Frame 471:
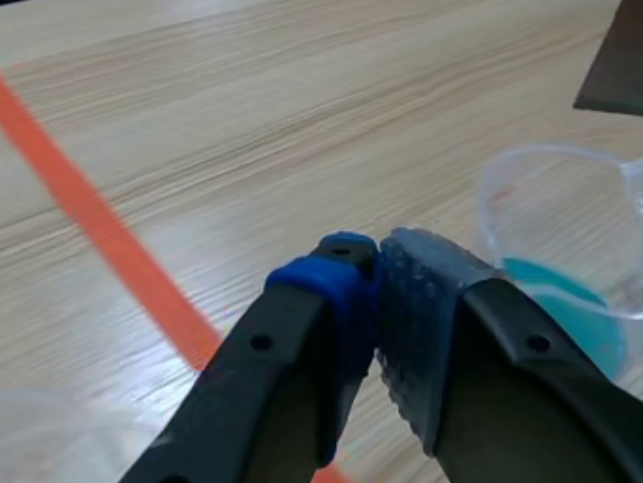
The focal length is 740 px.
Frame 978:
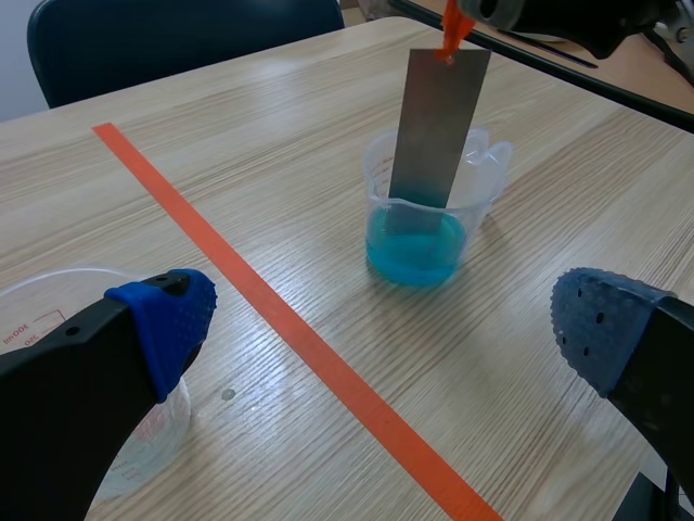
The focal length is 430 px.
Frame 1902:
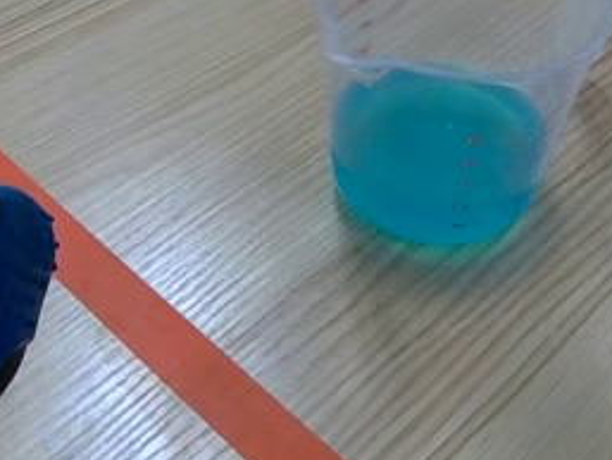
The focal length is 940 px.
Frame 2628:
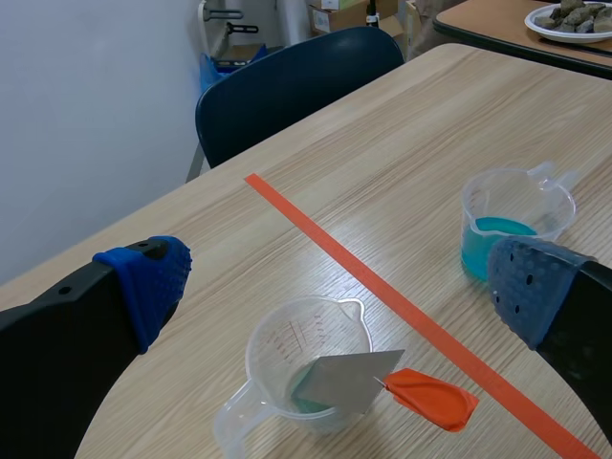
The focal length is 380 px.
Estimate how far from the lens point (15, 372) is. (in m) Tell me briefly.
I'd say 0.061 metres.
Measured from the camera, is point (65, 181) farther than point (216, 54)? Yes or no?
no
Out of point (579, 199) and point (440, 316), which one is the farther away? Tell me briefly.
Point (579, 199).
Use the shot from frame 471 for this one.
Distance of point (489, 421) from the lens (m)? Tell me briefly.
Close to 0.097 metres.
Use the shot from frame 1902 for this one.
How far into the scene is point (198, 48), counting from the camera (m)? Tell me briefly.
I'd estimate 0.398 metres.
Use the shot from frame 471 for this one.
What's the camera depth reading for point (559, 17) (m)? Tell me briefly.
0.593 metres.
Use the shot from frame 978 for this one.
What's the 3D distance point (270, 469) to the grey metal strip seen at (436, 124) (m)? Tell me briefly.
Estimated: 0.213 metres.
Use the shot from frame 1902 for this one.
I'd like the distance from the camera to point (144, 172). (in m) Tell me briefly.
Roughly 0.350 metres from the viewpoint.
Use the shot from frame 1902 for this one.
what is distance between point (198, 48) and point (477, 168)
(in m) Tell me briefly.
Around 0.156 metres.
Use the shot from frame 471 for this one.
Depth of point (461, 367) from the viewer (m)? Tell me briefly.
Looks like 0.105 metres.
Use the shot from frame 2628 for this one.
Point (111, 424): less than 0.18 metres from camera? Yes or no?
no
